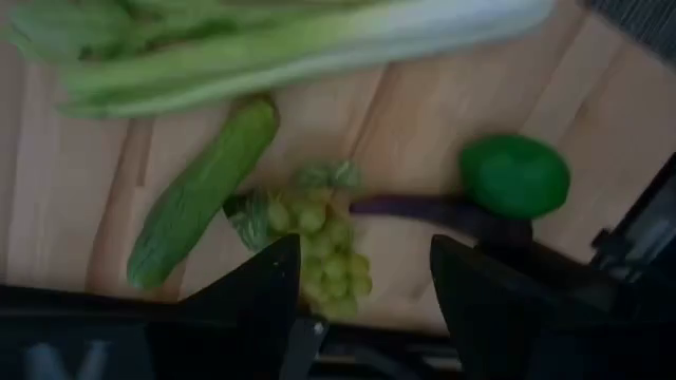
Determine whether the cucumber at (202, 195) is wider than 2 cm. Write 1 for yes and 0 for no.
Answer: 1
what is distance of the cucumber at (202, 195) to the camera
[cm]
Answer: 21.6 cm
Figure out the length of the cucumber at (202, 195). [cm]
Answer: 16.0 cm
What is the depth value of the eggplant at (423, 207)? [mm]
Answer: 293 mm
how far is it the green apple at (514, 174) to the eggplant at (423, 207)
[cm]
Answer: 7.5 cm
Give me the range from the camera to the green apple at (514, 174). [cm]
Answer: 25.7 cm
